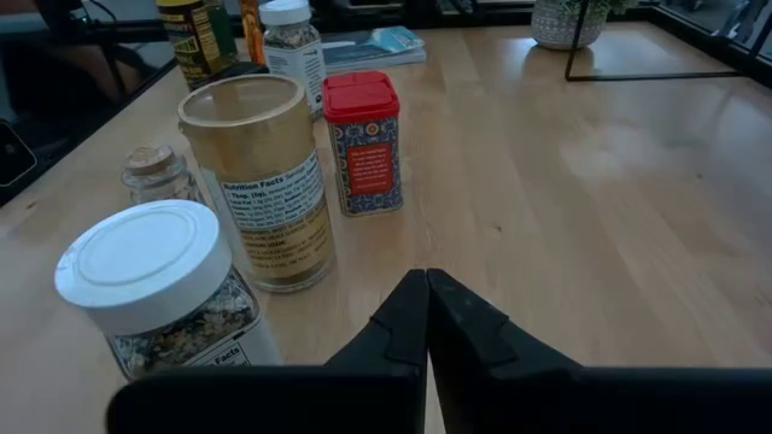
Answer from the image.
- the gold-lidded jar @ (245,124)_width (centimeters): 5.3
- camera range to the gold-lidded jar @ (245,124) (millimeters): 163
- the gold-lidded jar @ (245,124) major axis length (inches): 4.7
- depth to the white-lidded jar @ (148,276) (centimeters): 10.4
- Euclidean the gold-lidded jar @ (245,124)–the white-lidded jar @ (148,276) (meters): 0.081
